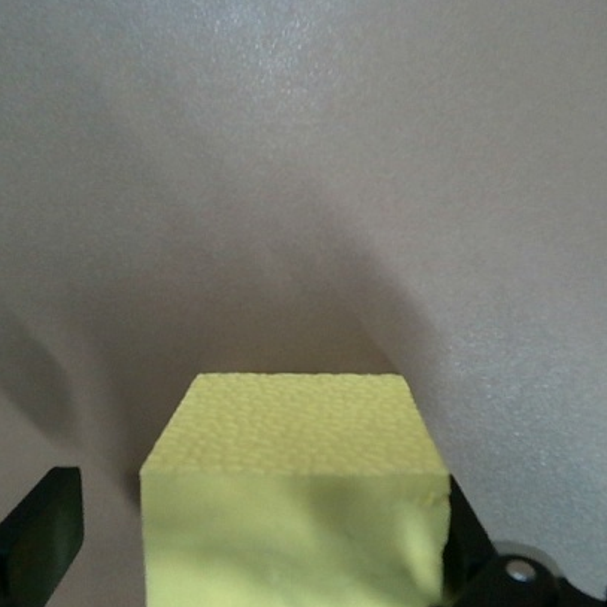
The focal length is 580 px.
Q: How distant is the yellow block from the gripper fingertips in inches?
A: 2.3 in
